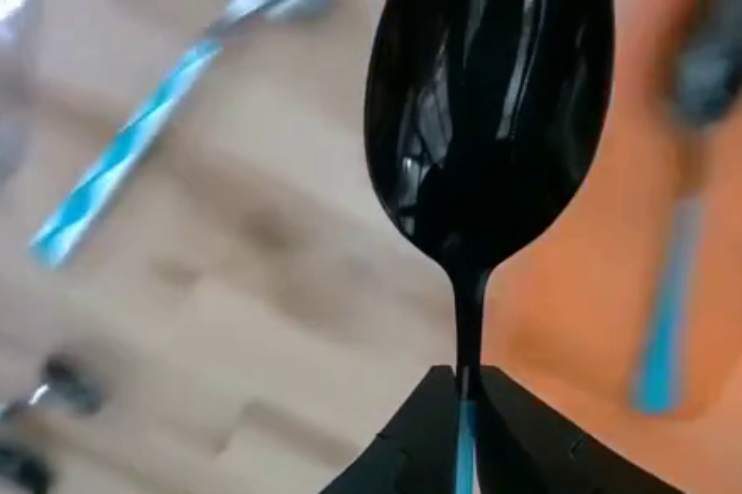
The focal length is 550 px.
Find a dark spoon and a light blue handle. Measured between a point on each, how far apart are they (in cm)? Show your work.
Dark spoon: pixel (491, 68), depth ≈ 7.9 cm
Light blue handle: pixel (656, 391), depth ≈ 24.5 cm
Gap in the image plane ≈ 12.0 cm
Depth gap = 24.5 - 7.9 = 16.6 cm
Total distance = √(gap in the image plane² + depth gap²) = √(12.0² + 16.6²) = 20.5 cm
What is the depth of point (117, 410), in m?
0.279
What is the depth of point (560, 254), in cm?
23.0
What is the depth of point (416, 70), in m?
0.080
